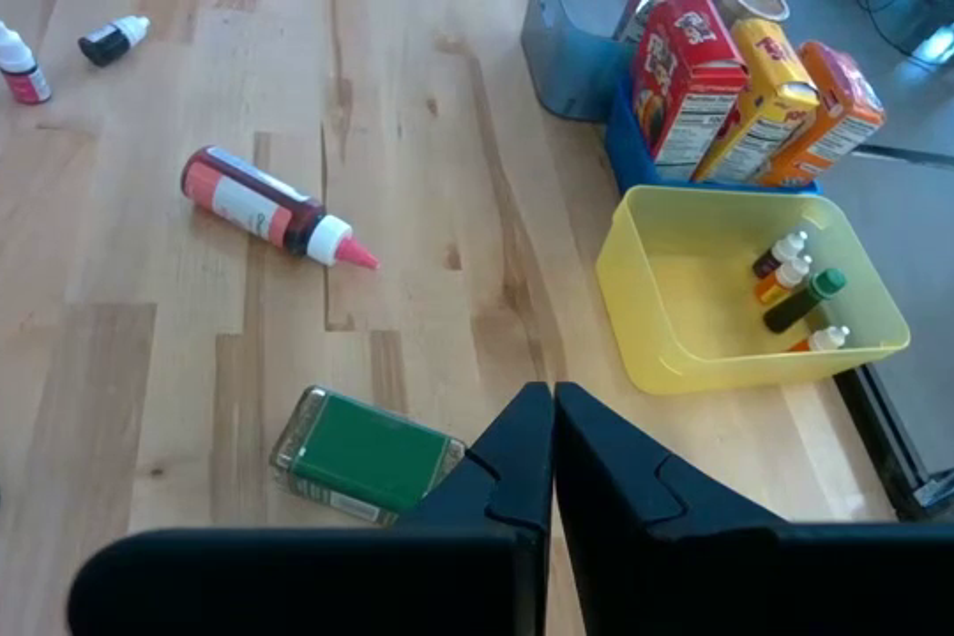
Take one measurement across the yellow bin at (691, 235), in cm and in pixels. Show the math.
Real span ~ 18.9 cm
Edge pixels: (605, 295), (874, 268)
Apparent span = sqrt((874 - 605)**2 + (295 - 268)**2) = 270 px
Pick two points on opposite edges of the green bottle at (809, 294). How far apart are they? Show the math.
Real span ~ 6.4 cm
Edge pixels: (768, 325), (841, 272)
Apparent span = sqrt((841 - 768)**2 + (325 - 272)**2) = 90 px
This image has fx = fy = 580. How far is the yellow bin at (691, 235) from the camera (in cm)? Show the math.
Distance from the camera = focal length * real span / apparent span = 580 * 18.9 / 270 = 40.6 cm
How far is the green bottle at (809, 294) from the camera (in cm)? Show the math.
Distance from the camera = focal length * real span / apparent span = 580 * 6.4 / 90 = 41.2 cm
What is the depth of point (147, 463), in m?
0.272
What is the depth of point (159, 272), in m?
0.321
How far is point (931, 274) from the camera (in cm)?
163.9
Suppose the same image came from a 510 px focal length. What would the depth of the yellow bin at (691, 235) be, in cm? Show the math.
Distance from the camera = focal length * real span / apparent span = 510 * 18.9 / 270 = 35.7 cm
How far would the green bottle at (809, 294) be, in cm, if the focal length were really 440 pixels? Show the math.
Distance from the camera = focal length * real span / apparent span = 440 * 6.4 / 90 = 31.3 cm
